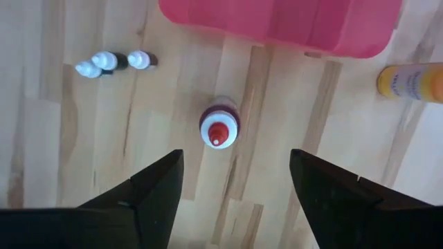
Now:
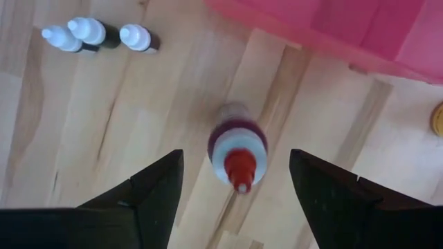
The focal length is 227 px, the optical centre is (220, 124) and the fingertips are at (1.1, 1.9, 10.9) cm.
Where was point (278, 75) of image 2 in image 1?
[250, 68]
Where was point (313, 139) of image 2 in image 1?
[287, 114]
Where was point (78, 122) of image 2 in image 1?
[105, 129]
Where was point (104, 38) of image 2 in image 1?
[116, 64]
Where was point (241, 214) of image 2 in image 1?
[241, 183]
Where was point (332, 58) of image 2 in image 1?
[290, 49]
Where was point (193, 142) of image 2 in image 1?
[194, 130]
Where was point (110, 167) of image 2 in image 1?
[134, 160]
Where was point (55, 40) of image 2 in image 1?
[84, 71]
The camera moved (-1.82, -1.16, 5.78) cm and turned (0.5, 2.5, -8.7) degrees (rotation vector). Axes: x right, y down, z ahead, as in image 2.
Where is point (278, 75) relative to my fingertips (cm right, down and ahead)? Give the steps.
In image 1: (250, 68)
Lens distortion: small
Corrected for the turn = (250, 68) rotated by (-0.5, -2.5, 8.7) degrees = (248, 75)
Shift in x = 248 - 278 = -30 px
Pixels from centre = 248 - 220 = 28 px
Depth = (focal length * move right - pixels from centre * move ahead) / shift = (227 * (-1.82) - 28 * 5.78) / (-30) = (-413.14 - 161.84) / (-30) = -574.98 / (-30) = 19.2 cm
Right of the camera = (x - centre x) * depth / focal length = (278 - 220) * 19.2 / 227 = 4.9 cm
Down from the camera = (y - centre y) * depth / focal length = (75 - 124) * 19.2 / 227 = -4.1 cm
From the fingertips = (right, down, depth) - fingertips = (4.9, -4.1, 19.2) - (1.1, 1.9, 10.9) = (3.8, -6.0, 8.3) cm
Is that point where the fingertips would close? no
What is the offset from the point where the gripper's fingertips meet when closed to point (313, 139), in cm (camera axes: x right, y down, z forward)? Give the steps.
In image 1: (287, 114)
Lens distortion: small
Corrected for the turn = (287, 114) rotated by (-0.5, -2.5, 8.7) degrees = (277, 125)
Shift in x = 277 - 313 = -36 px
Pixels from centre = 277 - 220 = 57 px
Depth = (focal length * move right - pixels from centre * move ahead) / shift = (227 * (-1.82) - 57 * 5.78) / (-36) = (-413.14 - 329.46) / (-36) = -742.6 / (-36) = 20.6 cm
Right of the camera: about 8.6 cm
Down from the camera: about 1.4 cm
From the fingertips = (right, down, depth) - fingertips = (8.6, 1.4, 20.6) - (1.1, 1.9, 10.9) = (7.5, -0.5, 9.7) cm
Is that point where the fingertips would close? no
